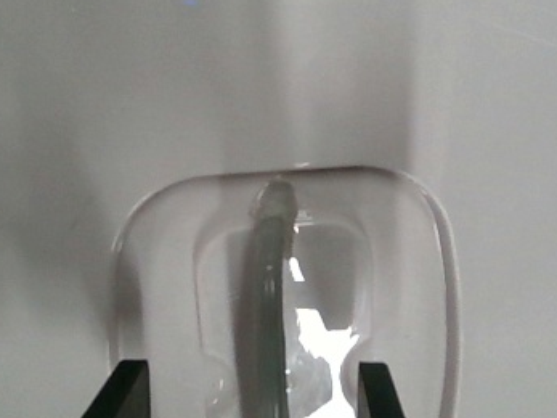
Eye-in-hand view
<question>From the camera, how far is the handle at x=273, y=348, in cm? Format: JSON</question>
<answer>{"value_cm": 17.2}</answer>
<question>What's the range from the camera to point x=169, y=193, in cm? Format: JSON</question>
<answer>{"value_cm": 15.7}</answer>
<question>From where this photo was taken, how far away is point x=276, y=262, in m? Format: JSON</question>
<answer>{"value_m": 0.163}</answer>
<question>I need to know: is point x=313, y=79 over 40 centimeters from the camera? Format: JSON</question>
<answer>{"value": false}</answer>
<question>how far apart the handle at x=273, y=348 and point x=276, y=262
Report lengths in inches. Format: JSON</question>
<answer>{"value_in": 1.0}</answer>
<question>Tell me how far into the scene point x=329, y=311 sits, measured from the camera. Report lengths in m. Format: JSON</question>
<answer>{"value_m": 0.173}</answer>
